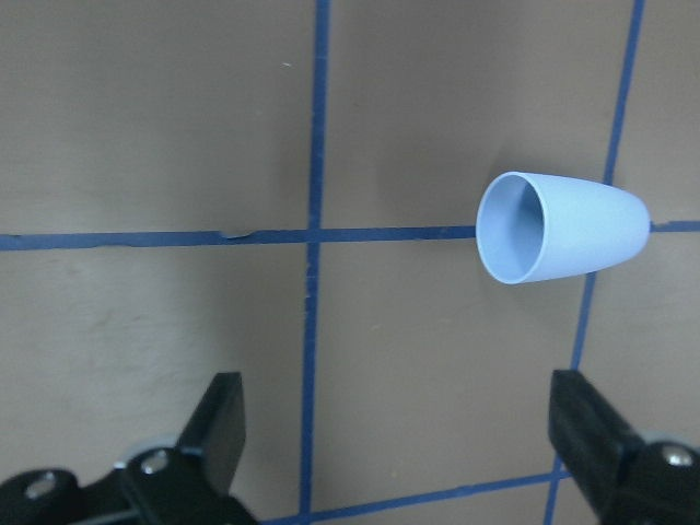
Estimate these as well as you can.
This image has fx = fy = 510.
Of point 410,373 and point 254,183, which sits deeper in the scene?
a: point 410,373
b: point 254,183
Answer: a
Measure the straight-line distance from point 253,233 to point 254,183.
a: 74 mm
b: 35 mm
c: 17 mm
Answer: b
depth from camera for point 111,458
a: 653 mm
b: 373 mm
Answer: b
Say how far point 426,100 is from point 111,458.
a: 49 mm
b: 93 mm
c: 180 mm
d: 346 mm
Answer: d
